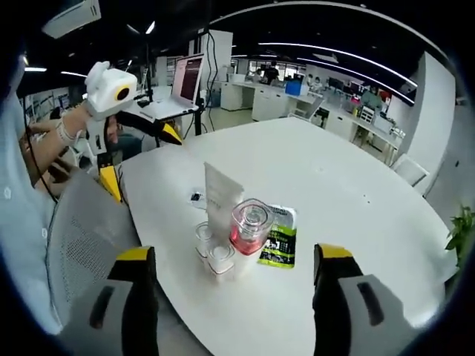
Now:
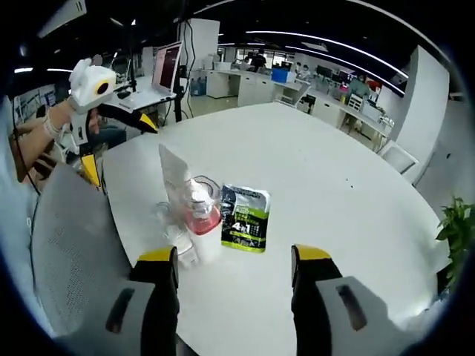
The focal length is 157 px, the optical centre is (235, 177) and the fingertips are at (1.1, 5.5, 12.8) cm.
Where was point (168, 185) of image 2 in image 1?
[211, 203]
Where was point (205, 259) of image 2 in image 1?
[238, 275]
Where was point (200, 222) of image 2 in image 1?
[248, 244]
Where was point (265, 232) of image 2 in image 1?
[294, 248]
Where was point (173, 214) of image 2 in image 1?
[218, 235]
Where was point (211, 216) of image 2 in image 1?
[260, 237]
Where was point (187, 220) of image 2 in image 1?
[234, 241]
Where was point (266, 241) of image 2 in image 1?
[294, 257]
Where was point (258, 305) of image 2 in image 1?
[287, 317]
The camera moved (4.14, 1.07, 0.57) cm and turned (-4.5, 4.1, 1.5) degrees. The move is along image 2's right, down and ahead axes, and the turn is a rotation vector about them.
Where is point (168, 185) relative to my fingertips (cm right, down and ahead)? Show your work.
In image 1: (211, 203)
Lens distortion: too large to triangulate
Depth ≈ 17.9 cm
Right of the camera ≈ -8.1 cm
Down from the camera ≈ 0.9 cm
From the fingertips = (right, down, depth) - fingertips = (-8.1, 0.9, 17.9) - (1.1, 5.5, 12.8) = (-9.2, -4.6, 5.1) cm
Would the fingertips close on that exact spot? no
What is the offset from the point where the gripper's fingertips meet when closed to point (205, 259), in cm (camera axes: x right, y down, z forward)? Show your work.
In image 1: (238, 275)
Lens distortion: too large to triangulate
Depth ≈ 23.0 cm
Right of the camera ≈ -4.9 cm
Down from the camera ≈ 13.4 cm
From the fingertips = (right, down, depth) - fingertips = (-4.9, 13.4, 23.0) - (1.1, 5.5, 12.8) = (-6.0, 7.9, 10.2) cm
Would the fingertips close on that exact spot? no
